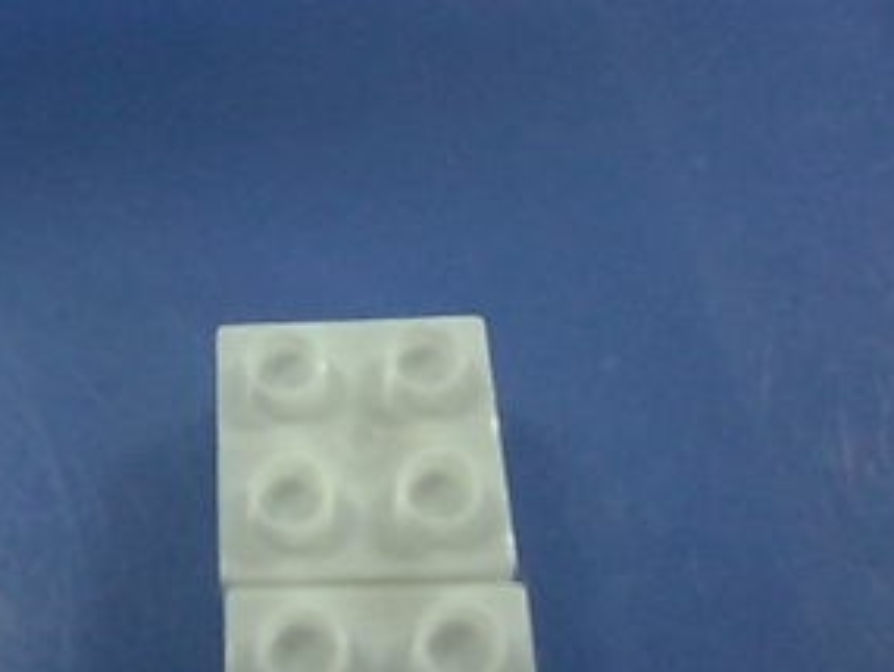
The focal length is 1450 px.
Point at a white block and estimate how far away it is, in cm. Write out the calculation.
Position in the image: (357, 439)
Edge pixels: (220, 455), (498, 446)
Size in the image = sqrt((498 - 220)^2 + (455 - 446)^2) = 278 px
Physical size ≈ 3.2 cm
Distance = focal length * physical size / size in the image = 1450 * 3.2 / 278 = 16.7 cm
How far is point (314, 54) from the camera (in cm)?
22.3
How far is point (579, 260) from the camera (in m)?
0.202
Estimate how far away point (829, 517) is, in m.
0.180
